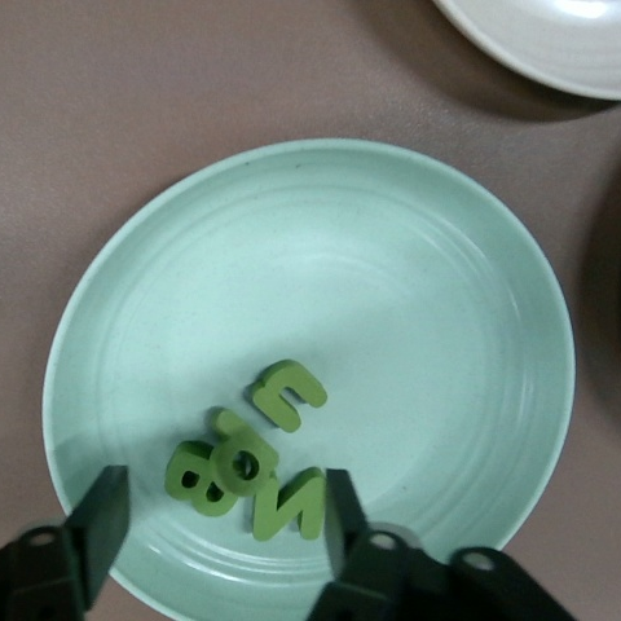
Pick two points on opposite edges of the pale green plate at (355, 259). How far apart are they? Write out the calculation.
Actual size ≈ 19.3 cm
Edges: (49, 466), (555, 282)
Size in pixels = √((555 - 49)² + (466 - 282)²) = 538 px
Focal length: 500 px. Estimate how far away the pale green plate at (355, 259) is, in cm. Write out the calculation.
Distance = focal length · actual size / size in pixels = 500 · 19.3 / 538 = 17.9 cm
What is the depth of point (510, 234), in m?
0.177
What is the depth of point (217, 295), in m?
0.190
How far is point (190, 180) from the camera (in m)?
0.157
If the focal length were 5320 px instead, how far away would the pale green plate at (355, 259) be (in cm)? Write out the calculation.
Distance = focal length · actual size / size in pixels = 5320 · 19.3 / 538 = 190.8 cm
